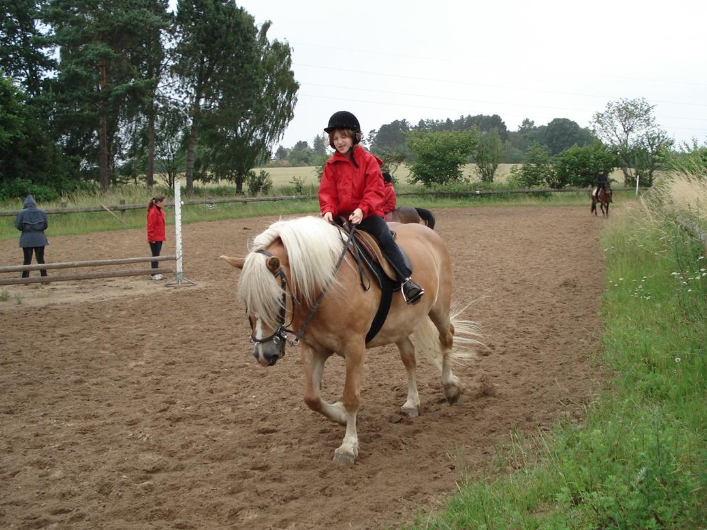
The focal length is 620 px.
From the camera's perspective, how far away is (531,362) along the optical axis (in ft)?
22.3

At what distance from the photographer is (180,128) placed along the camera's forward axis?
3866cm

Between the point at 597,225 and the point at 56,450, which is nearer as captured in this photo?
the point at 56,450

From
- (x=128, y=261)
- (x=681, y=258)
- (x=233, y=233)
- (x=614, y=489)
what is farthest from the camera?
(x=233, y=233)

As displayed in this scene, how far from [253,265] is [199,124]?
34999 mm

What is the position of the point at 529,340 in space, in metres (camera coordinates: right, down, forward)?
(2.17, 0.93, 7.63)

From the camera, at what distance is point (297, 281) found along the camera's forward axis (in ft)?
14.2

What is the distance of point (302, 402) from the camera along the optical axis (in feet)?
19.4

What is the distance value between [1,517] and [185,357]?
3.55 m

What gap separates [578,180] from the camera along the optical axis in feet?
123

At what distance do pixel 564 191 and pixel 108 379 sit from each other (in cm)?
3234

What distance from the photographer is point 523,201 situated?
108 ft

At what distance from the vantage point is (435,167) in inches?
1521

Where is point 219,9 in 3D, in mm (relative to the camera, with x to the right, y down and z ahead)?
(-7431, -14138, 34405)

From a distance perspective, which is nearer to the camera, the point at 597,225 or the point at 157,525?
the point at 157,525

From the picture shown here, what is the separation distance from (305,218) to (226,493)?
2006mm

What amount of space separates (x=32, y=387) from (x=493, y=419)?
461 cm

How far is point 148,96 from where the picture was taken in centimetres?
3231

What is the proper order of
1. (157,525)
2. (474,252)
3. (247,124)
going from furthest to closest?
1. (247,124)
2. (474,252)
3. (157,525)

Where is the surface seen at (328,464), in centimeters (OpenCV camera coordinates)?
(-18, 148, 457)

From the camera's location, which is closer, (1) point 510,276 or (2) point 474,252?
(1) point 510,276

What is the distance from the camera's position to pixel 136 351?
25.2 ft

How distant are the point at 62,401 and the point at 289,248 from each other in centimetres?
320
